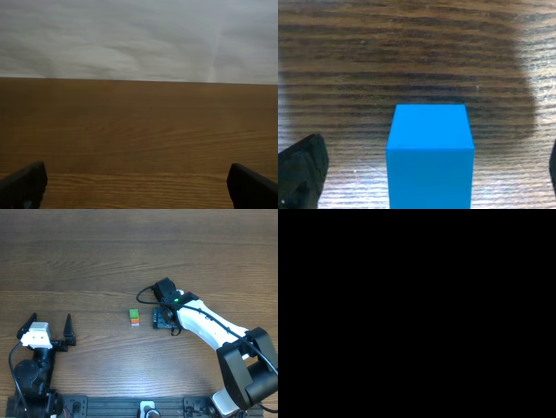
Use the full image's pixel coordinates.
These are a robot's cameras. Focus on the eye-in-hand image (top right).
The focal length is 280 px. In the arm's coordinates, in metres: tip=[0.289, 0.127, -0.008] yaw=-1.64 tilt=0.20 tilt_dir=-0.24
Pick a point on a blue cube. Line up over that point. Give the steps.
Blue cube: at (430, 160)
Going straight down, the gripper lands at: (437, 152)
Offset right in the picture ≈ -0.003 m
Offset up in the picture ≈ 0.009 m (measured in the arm's xy plane; from this camera angle, the point appears below the landing spot)
Picture right, in the arm's axes = (cos(yaw), sin(yaw)) = (cos(-1.64), sin(-1.64)) = (-0.069, -0.998)
Picture up, in the arm's axes = (-sin(yaw), cos(yaw)) = (0.998, -0.069)
Move = offset right × picture right + offset up × picture up = -0.003 × (-0.069, -0.998) + 0.009 × (0.998, -0.069) = (0.009, 0.002) m
New position = tip + move = (0.289, 0.127) + (0.009, 0.002) = (0.298, 0.129) m
Distance to move = √(0.009² + 0.002²) = 0.009 m
Lined up before moving (within 0.02 m)? 0.009 < 0.02, so yes
